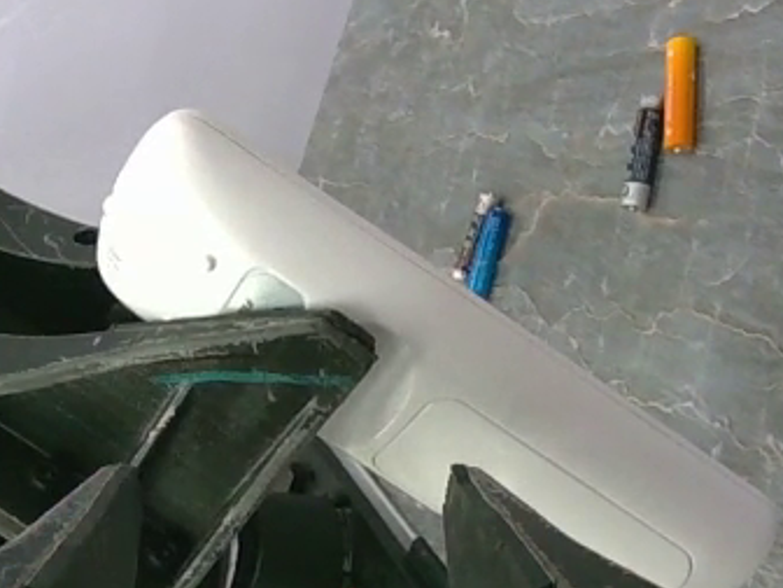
What side-to-side motion aligns the claw with the orange battery seen at (681, 92)? Answer in inches. Format: JSON Count right as positive.
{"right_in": 5.6}
How far must I push the gripper forward so the fingertips line up with the orange battery seen at (681, 92)? Answer in inches. Format: JSON
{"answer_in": 8.1}
